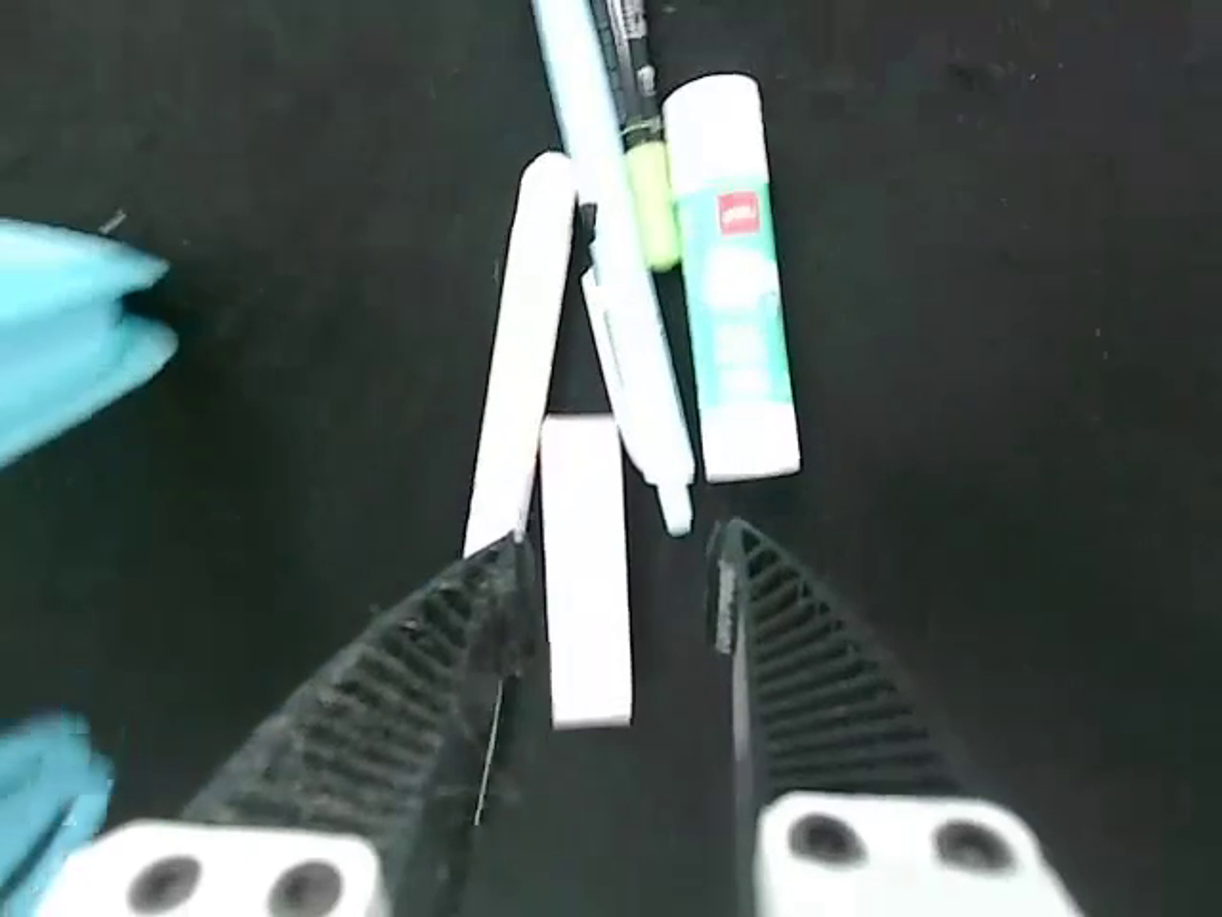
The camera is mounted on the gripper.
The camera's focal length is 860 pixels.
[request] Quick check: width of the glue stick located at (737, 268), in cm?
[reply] 2.0
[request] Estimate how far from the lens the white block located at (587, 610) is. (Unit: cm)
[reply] 17.9
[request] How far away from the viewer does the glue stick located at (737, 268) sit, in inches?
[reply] 7.1
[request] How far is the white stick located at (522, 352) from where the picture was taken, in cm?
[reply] 19.1
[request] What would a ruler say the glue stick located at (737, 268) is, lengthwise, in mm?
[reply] 85
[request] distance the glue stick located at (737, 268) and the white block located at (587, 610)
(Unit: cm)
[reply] 7.8
